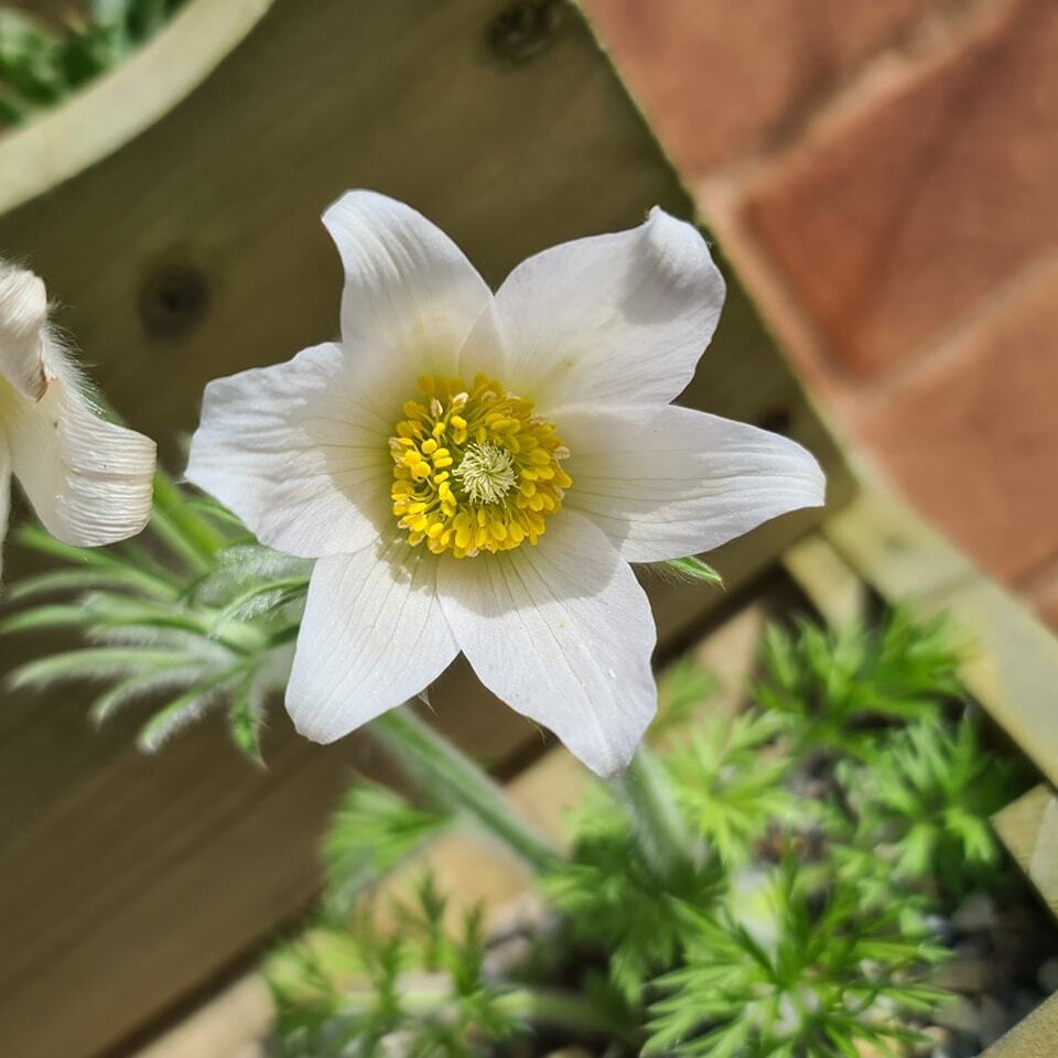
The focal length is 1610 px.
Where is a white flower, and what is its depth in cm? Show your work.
Location: (492, 473)
Edge pixels: (289, 552), (712, 332)
Apparent size = sqrt((712 - 289)**2 + (552 - 332)**2) = 477 px
Real size ~ 5.0 cm
Depth = focal length * real size / apparent size = 1610 * 5.0 / 477 = 16.9 cm
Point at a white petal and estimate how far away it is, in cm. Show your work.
Location: (682, 479)
Edge pixels: (565, 468), (826, 484)
Apparent size = sqrt((826 - 565)**2 + (484 - 468)**2) = 261 px
Real size ~ 2.8 cm
Depth = focal length * real size / apparent size = 1610 * 2.8 / 261 = 17.3 cm
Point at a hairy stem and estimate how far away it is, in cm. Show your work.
Location: (461, 783)
Edge pixels: (379, 716), (553, 864)
Apparent size = sqrt((553 - 379)**2 + (864 - 716)**2) = 228 px
Real size ~ 3.1 cm
Depth = focal length * real size / apparent size = 1610 * 3.1 / 228 = 21.9 cm
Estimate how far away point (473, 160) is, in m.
0.20
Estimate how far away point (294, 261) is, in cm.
20.3
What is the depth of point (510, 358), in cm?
17.4
